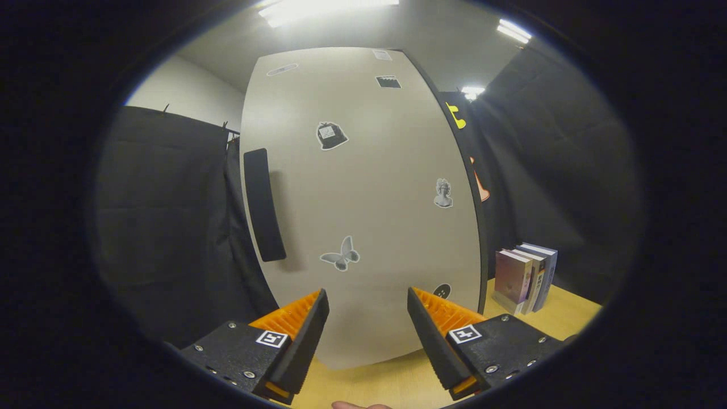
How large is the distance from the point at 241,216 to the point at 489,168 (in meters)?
1.498

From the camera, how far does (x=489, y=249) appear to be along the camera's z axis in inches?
33.91

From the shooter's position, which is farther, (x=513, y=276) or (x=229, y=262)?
(x=229, y=262)

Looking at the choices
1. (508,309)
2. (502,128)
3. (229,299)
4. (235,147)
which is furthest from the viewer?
(235,147)

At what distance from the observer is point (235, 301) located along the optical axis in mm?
680

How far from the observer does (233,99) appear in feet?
4.842

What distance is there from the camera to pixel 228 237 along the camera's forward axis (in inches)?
33.07

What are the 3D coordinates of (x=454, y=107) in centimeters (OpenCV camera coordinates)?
(60.9, -85.1, 102.5)

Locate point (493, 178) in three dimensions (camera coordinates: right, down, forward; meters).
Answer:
(0.744, -0.227, 0.911)

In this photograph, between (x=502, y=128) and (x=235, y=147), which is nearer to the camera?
(x=502, y=128)

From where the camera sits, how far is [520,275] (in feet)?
1.162

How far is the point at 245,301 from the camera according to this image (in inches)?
28.87

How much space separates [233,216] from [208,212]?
17.0 centimetres

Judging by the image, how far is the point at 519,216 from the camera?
0.784 m

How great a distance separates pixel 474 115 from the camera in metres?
1.000

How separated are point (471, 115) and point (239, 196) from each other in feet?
5.443

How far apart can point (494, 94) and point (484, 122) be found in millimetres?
270

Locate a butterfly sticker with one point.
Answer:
[342,258]

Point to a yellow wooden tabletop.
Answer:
(363, 383)
